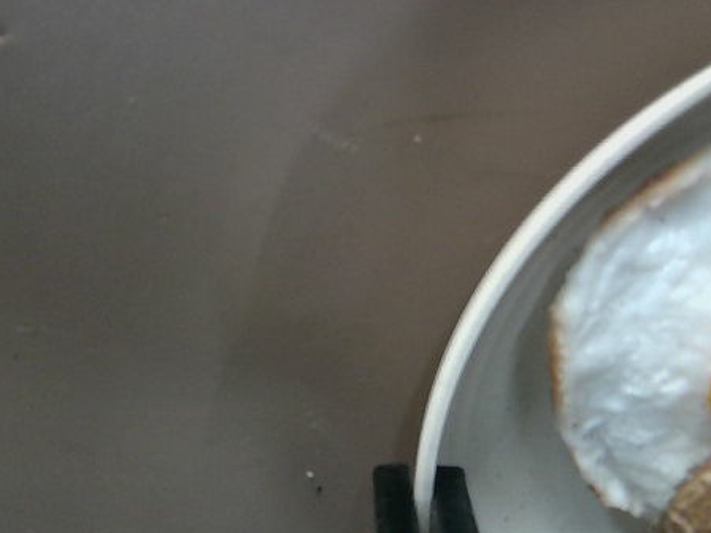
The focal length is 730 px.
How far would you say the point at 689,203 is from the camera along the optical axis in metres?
0.12

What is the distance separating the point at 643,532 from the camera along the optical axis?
17.8cm

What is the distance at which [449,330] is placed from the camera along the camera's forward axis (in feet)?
0.52

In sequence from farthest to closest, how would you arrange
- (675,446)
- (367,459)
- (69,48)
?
(367,459), (675,446), (69,48)

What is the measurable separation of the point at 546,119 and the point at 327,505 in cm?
10.1

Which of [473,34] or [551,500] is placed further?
[551,500]

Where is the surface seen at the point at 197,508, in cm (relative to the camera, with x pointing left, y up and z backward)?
(3.6, -5.5, -16.9)

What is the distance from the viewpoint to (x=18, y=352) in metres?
0.14

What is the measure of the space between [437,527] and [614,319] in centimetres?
4.9

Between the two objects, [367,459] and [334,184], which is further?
[367,459]

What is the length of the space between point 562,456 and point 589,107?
78mm

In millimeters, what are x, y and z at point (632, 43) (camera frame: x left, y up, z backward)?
(-52, 42, -136)

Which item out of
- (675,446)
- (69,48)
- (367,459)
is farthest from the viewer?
(367,459)

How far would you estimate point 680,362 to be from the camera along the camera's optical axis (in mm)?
134

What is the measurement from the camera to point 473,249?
0.492ft

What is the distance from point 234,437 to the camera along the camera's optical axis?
161 mm

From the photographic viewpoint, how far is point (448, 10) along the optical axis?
128mm

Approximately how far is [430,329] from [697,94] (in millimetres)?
68

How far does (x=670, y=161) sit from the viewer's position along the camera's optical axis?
0.429ft

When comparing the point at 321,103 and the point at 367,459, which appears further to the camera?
the point at 367,459

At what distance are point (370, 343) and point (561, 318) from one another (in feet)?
0.14

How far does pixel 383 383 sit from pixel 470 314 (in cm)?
3.2

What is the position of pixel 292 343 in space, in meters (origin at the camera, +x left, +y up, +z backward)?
(0.013, -0.016, -0.153)
